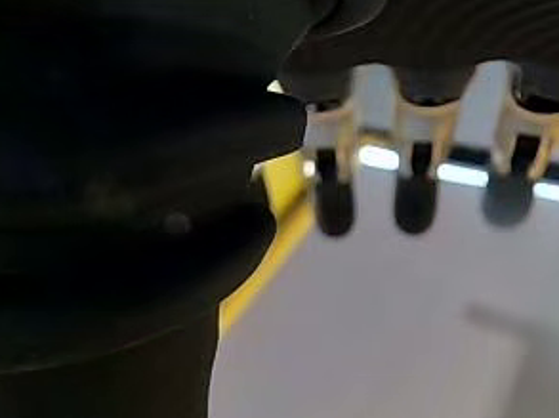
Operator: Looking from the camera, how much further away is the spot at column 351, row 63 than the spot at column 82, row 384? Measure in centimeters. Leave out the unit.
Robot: 3.3
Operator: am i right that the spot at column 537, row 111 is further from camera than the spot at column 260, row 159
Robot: yes
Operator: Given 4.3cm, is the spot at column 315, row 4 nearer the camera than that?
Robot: no
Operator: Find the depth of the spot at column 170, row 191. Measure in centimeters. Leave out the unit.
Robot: 6.3
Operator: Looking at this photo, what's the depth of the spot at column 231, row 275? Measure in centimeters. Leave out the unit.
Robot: 7.2
